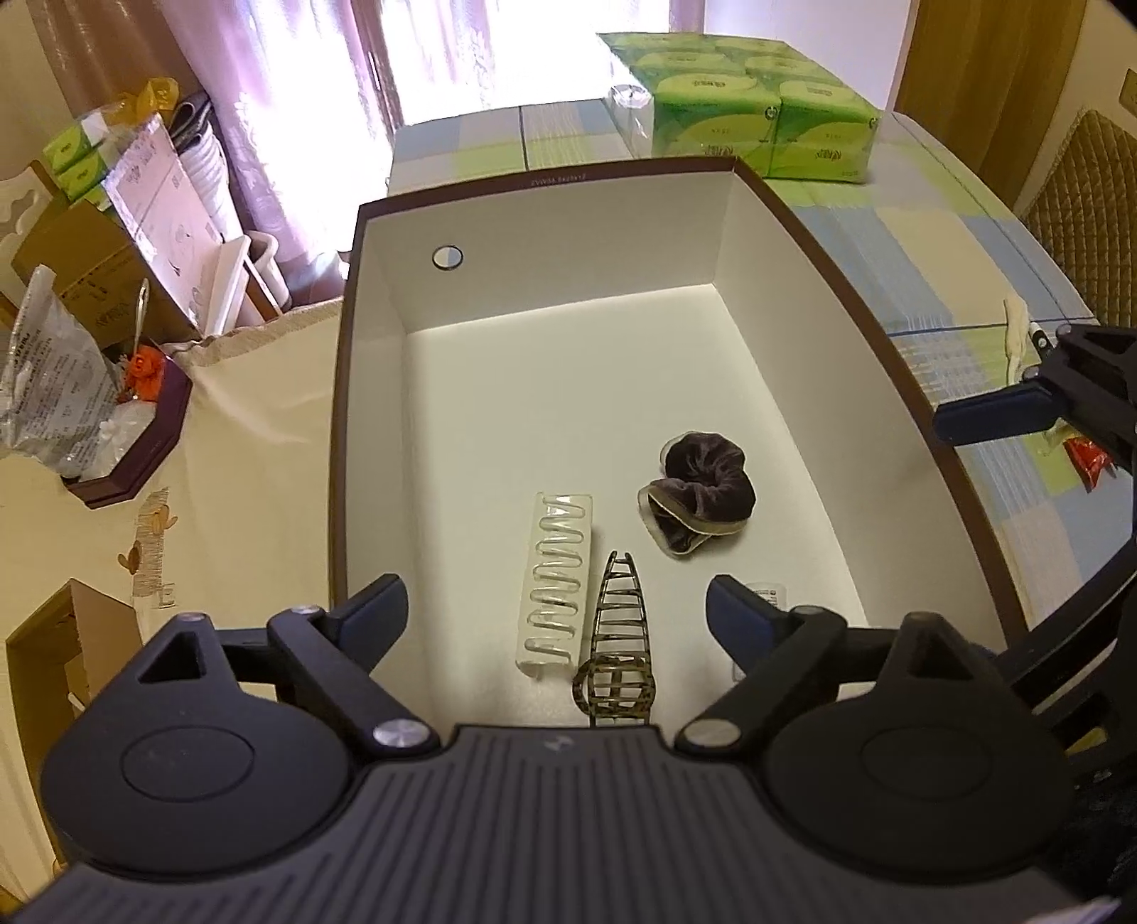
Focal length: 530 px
the dark velvet scrunchie @ (701, 495) real width: 6.3 cm.
greater camera distance (the dark tray @ (136, 455), the dark velvet scrunchie @ (701, 495)): The dark tray.
camera depth of the cream tabletop @ (242, 441): 68.0 cm.
Euclidean the dark tray @ (136, 455)–the cream tabletop @ (242, 441): 20.2 cm.
the brown-rimmed white box @ (342, 427) z distance from camera: 20.2 cm.
